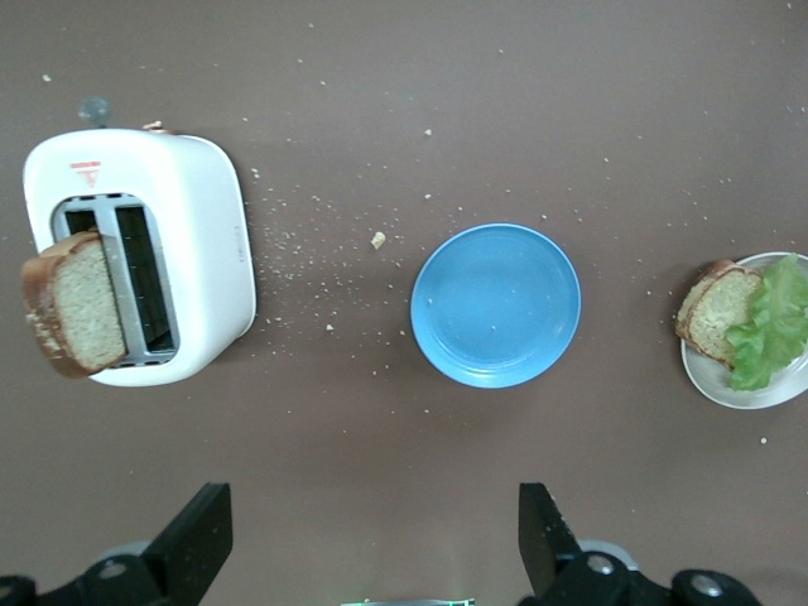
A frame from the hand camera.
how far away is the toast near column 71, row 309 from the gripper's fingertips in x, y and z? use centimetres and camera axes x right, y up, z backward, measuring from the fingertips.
(-24.4, 6.1, -20.2)
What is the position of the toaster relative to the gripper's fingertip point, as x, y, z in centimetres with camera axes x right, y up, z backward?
(-19.3, 15.5, -23.1)
